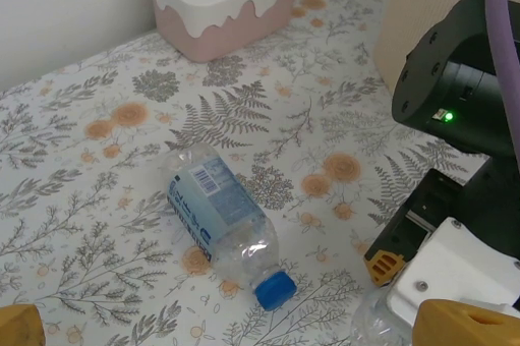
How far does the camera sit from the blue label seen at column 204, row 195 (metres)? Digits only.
0.348
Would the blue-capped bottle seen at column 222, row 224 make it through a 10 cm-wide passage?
yes
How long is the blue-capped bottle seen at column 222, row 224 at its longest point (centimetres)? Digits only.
16.8
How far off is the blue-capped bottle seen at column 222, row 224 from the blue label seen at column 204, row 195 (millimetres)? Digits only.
31
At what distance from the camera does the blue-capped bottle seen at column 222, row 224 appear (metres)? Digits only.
0.333
